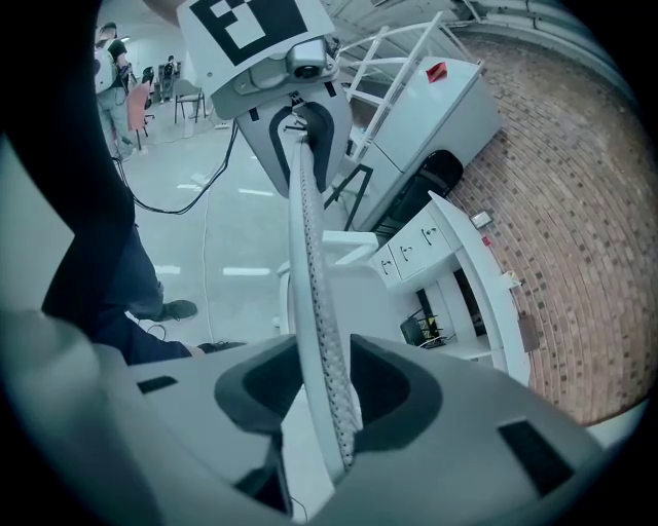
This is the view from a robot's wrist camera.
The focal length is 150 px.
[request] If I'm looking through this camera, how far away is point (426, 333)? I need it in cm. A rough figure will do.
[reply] 109cm
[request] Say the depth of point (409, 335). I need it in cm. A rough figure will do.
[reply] 104cm
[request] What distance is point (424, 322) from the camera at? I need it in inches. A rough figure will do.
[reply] 45in
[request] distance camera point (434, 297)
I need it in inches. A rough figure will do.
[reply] 45in
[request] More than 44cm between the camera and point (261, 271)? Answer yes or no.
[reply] yes
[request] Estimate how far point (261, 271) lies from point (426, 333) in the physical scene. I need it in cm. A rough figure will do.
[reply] 135cm
